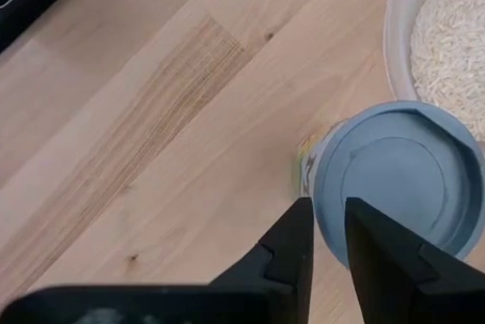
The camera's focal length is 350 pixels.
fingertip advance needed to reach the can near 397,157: 13 millimeters
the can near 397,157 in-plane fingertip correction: right by 25 millimeters / up by 17 millimeters
